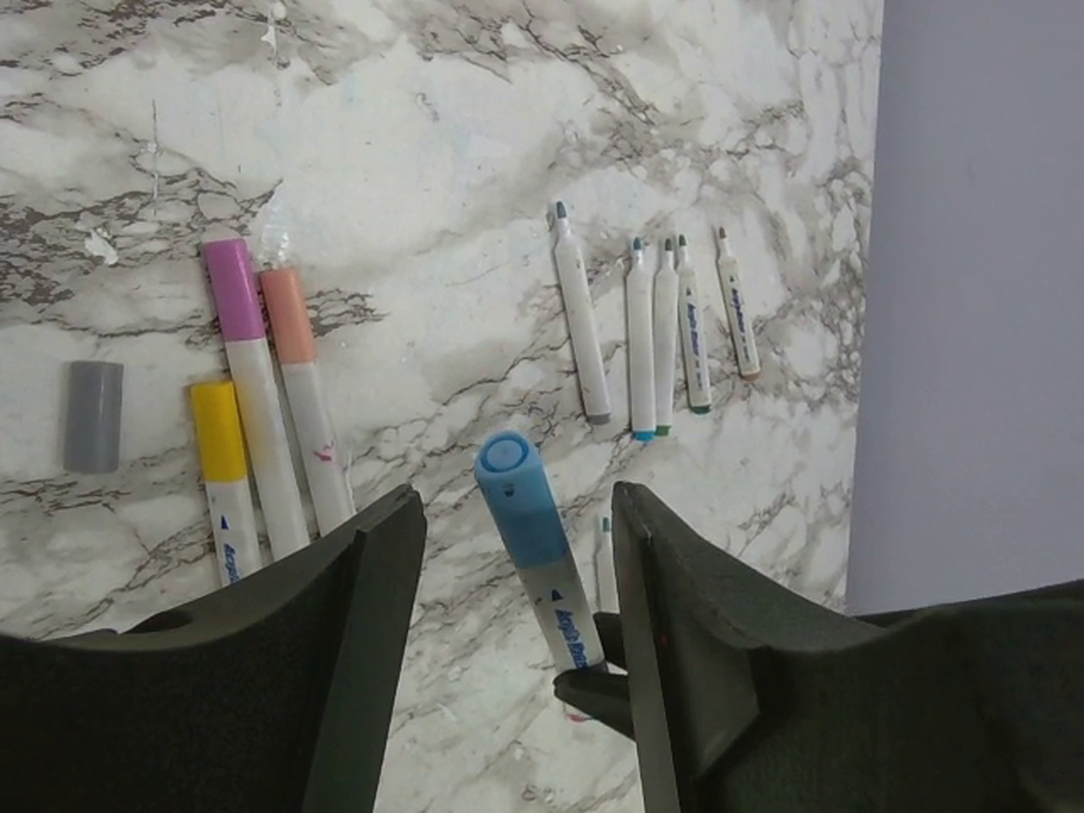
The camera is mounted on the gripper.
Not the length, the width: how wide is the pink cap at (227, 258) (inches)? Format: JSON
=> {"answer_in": 0.5}
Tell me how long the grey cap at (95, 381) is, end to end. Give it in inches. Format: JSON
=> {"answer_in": 1.2}
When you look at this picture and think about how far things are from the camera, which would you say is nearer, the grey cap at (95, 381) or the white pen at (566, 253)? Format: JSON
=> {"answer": "grey cap"}
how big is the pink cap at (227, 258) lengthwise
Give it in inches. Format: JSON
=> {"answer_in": 1.2}
